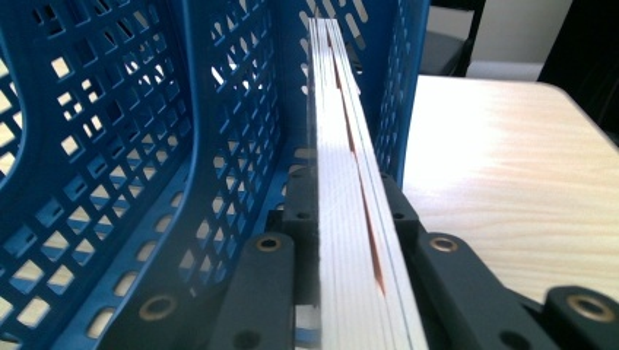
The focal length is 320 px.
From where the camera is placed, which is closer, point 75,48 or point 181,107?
point 75,48

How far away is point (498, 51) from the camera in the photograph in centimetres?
130.6

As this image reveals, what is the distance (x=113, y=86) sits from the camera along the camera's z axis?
18.9cm

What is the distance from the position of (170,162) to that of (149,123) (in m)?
0.04

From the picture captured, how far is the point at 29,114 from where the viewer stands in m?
0.14

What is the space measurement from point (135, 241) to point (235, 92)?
131 millimetres

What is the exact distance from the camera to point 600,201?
24.3cm

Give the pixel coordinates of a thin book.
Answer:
[349, 219]

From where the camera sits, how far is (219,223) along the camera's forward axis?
6.46 inches

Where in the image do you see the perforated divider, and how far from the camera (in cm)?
(241,124), 18.2 cm

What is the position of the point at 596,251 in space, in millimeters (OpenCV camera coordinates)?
(192, 52, 211)

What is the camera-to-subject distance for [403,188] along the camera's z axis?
25.6 cm

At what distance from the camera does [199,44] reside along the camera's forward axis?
121 millimetres

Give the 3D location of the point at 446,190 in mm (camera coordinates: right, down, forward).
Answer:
(110, 13, 254)

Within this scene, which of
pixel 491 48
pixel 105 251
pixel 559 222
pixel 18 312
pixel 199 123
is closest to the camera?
pixel 199 123

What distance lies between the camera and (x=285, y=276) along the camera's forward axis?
0.06 m

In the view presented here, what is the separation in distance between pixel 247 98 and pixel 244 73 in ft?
0.05

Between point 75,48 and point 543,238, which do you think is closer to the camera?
point 75,48

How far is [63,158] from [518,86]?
444 mm
